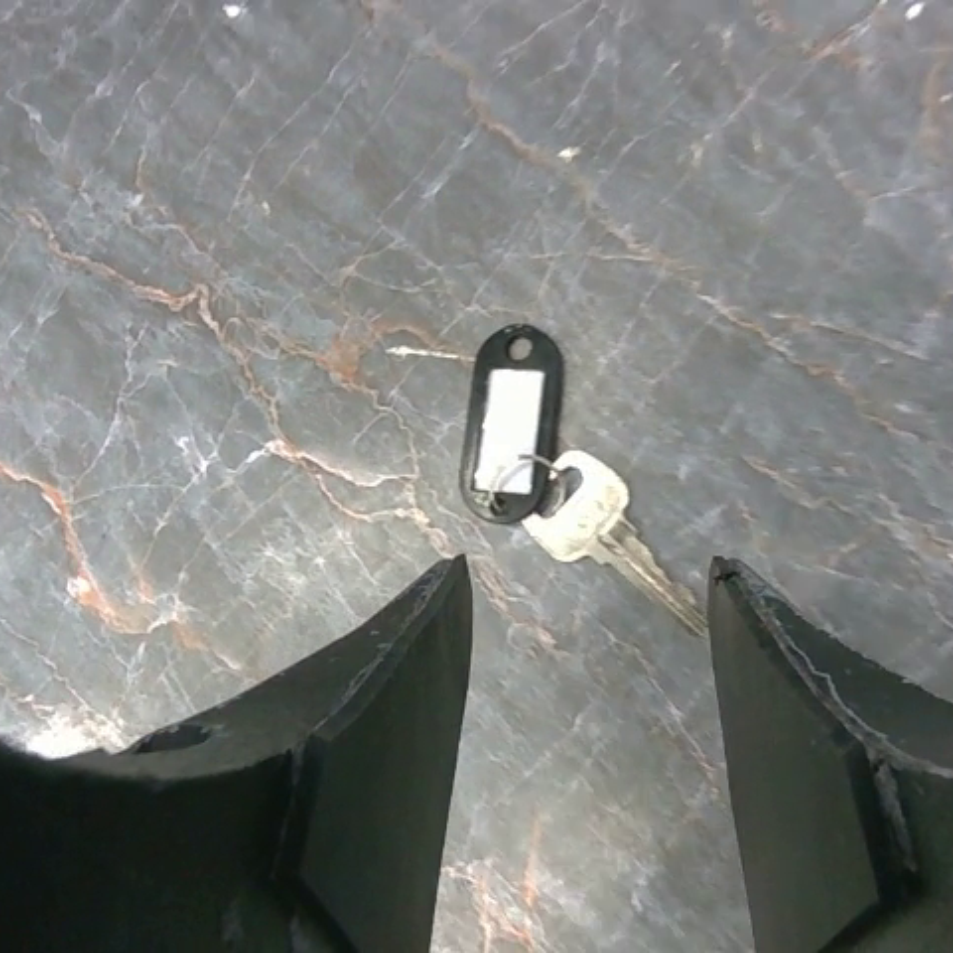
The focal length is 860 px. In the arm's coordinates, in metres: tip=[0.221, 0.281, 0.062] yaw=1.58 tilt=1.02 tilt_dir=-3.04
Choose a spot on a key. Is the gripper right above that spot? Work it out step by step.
Key: pixel (586, 531)
Spot straight below the gripper: (621, 579)
Gap right in the picture ≈ -0.008 m
Gap up in the picture ≈ 0.011 m
Picture right, in the arm's axes = (cos(yaw), sin(yaw)) = (cos(1.58), sin(1.58)) = (-0.009, 1.000)
Picture up, in the arm's axes = (-sin(yaw), cos(yaw)) = (-1.000, -0.009)
Move = gap right × picture right + gap up × picture up = -0.008 × (-0.009, 1.000) + 0.011 × (-1.000, -0.009) = (-0.011, -0.008) m
Target = tip + move = (0.221, 0.281) + (-0.011, -0.008) = (0.210, 0.273) m
Distance to move = √((-0.011)² + (-0.008)²) = 0.014 m
Lined up (within 0.02 m)? 0.014 < 0.02, so yes
